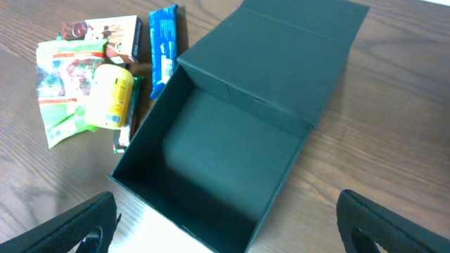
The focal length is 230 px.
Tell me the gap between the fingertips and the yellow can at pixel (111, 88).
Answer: 305mm.
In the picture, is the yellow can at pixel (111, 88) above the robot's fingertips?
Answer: Yes.
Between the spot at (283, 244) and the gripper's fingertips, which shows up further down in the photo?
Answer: The spot at (283, 244).
